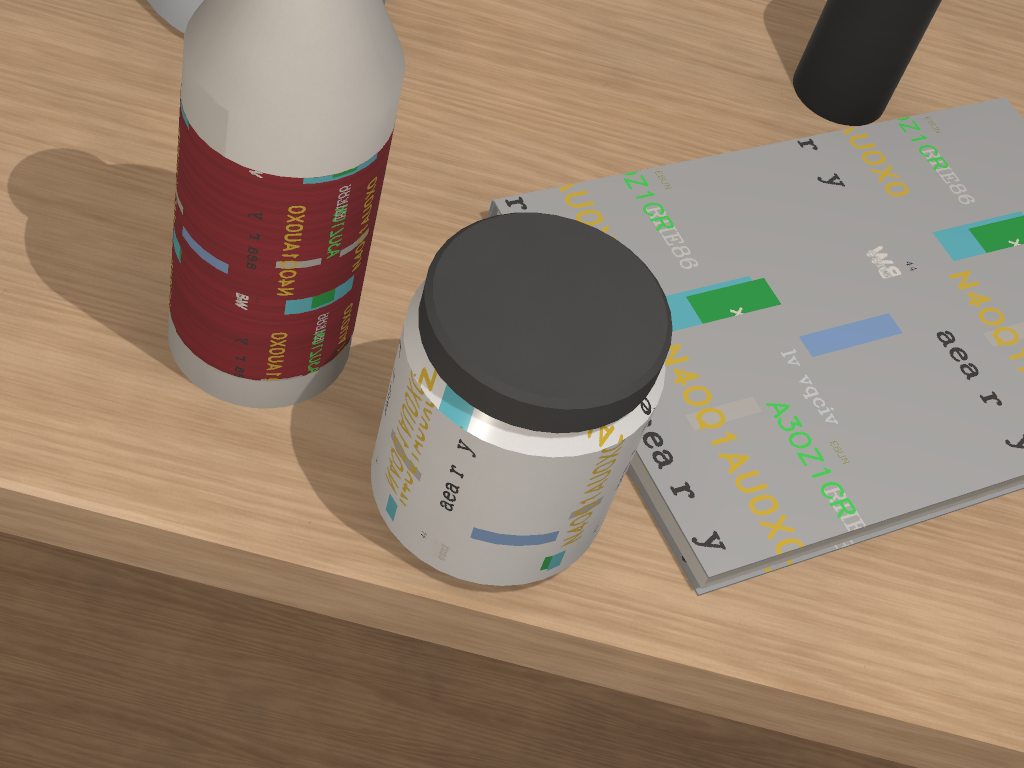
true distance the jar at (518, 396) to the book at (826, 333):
7.4 inches
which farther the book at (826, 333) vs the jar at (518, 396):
the book
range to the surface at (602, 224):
23.0 inches
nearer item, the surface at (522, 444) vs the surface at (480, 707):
the surface at (522, 444)
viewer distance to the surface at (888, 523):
21.2 inches
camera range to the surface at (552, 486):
17.7 inches
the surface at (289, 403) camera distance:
20.6 inches
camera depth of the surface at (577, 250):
18.0 inches
